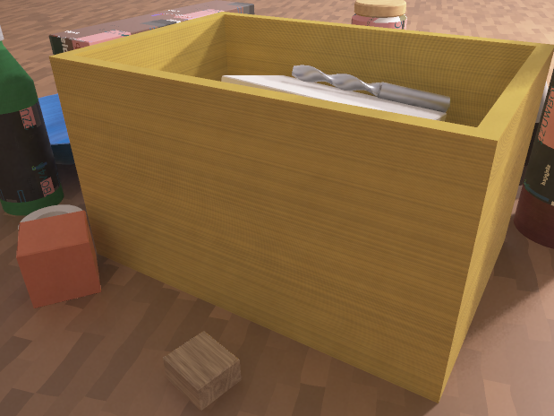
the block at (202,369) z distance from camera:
11.8 in.
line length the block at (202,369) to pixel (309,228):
4.2 in.
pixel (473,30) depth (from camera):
47.4 in.
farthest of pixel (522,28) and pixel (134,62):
Pixel (522,28).
